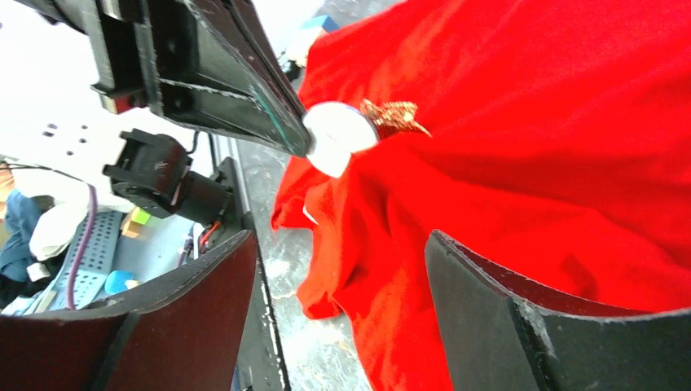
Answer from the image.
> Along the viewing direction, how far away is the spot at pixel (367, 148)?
approximately 169mm
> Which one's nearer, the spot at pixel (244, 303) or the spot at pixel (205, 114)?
the spot at pixel (244, 303)
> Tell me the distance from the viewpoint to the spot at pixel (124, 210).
approximately 797mm
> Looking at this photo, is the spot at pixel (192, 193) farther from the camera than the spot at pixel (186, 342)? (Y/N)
Y
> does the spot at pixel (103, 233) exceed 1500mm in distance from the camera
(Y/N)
N
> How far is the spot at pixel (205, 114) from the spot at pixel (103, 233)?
approximately 732mm
